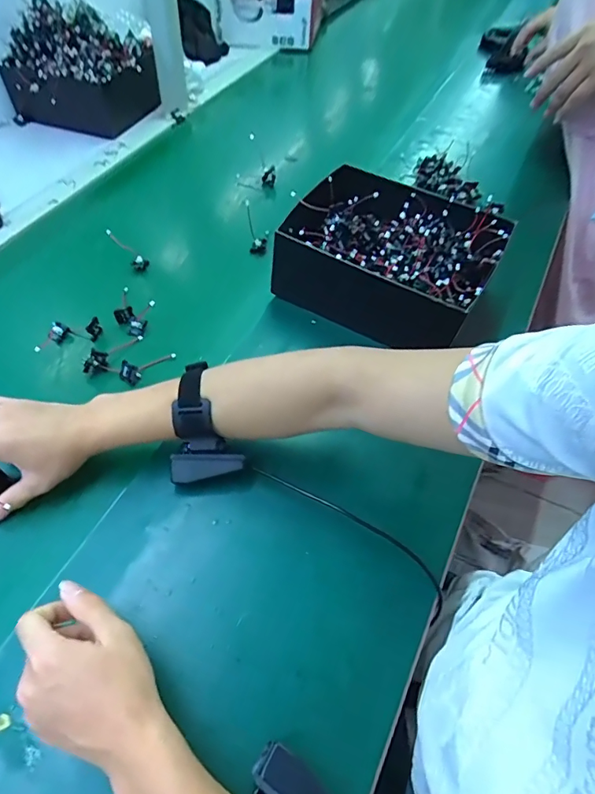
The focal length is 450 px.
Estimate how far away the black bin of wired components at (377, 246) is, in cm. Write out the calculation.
Opposite edges: (277, 229), (481, 290)
Real span ≈ 26.4 cm
Span in the image = √((481 − 277)² + (290 − 229)²) = 213 px
Depth = focal length × real span / span in the image = 450 × 26.4 / 213 = 55.8 cm
